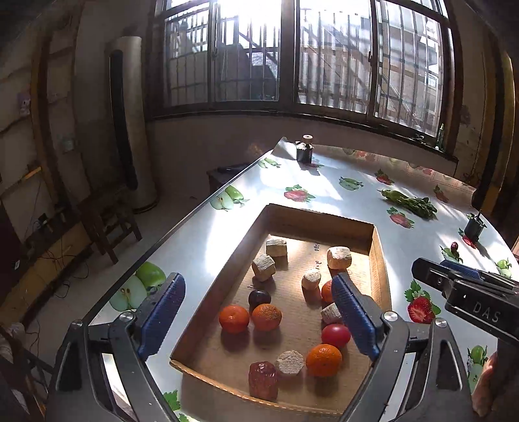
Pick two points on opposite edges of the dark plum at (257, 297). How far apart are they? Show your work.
Physical span ≈ 2.6 cm
Endpoints: (248, 302), (268, 293)
Span in the image = sqrt((268 - 248)^2 + (302 - 293)^2) = 22 px
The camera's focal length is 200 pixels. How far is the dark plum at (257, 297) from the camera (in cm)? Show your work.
Depth = focal length * physical span / span in the image = 200 * 2.6 / 22 = 23.6 cm
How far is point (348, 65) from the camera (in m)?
0.982
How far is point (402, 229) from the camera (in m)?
0.357
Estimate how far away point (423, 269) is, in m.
0.119
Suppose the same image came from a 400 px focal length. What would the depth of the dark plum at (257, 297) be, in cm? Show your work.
Depth = focal length * physical span / span in the image = 400 * 2.6 / 22 = 47.3 cm
